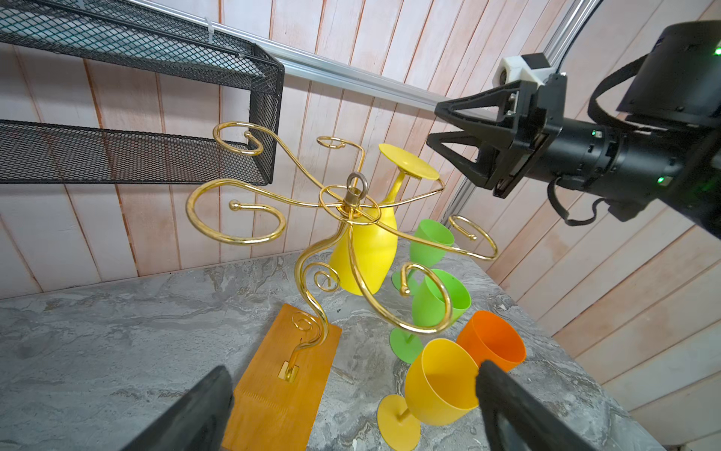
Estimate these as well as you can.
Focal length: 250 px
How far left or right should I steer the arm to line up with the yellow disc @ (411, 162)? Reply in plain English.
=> 2.5 inches to the right to line up with the yellow disc @ (411, 162).
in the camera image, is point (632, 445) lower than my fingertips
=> Yes.
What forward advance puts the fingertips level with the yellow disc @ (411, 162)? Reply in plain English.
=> Around 8.6 inches to go.
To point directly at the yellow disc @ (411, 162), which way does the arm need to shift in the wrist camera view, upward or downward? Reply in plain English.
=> Shift up, then it points at the yellow disc @ (411, 162).
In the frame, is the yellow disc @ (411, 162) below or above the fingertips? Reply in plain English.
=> The yellow disc @ (411, 162) appears above the fingertips in the frame.
